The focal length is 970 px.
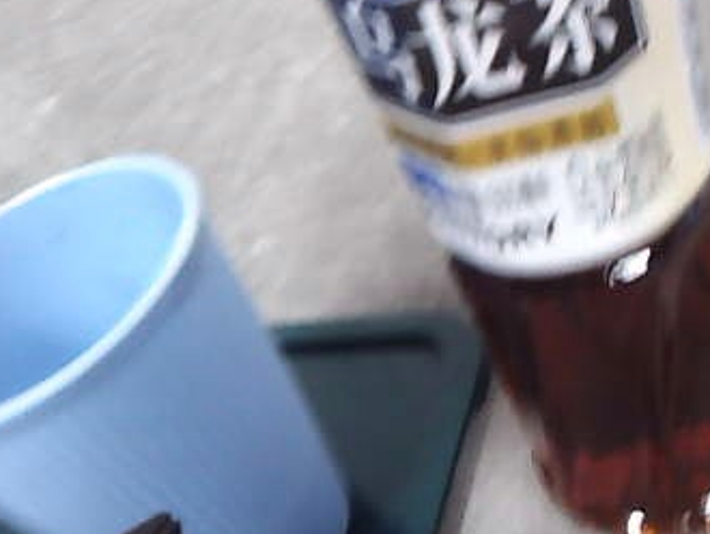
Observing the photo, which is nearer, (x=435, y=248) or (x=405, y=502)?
(x=405, y=502)

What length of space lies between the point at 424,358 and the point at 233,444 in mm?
102

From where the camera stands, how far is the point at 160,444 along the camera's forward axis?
8.07 inches

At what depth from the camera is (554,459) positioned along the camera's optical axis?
9.32 inches

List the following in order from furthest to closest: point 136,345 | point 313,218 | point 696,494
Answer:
point 313,218 → point 696,494 → point 136,345

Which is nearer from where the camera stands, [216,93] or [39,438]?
[39,438]

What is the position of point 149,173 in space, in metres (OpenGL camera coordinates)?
(-0.049, 0.022, -0.242)

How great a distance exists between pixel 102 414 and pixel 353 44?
8.6 centimetres

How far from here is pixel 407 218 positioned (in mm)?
369

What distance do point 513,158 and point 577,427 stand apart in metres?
0.080

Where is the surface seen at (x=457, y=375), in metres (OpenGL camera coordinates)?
(0.031, -0.033, -0.290)

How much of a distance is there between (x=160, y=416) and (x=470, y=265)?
0.229 feet

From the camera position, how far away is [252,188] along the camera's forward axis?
42.7 cm

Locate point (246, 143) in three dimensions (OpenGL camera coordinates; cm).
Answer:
(-4.9, 5.6, -45.6)

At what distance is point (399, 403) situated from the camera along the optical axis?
296mm

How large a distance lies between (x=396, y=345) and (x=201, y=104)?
0.232m

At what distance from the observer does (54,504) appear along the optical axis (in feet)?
0.690

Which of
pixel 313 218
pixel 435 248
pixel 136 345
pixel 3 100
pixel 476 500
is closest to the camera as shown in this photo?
pixel 136 345

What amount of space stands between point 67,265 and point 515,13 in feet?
0.484

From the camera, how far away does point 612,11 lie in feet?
0.513

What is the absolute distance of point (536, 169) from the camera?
0.571 feet

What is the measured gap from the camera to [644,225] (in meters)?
0.182
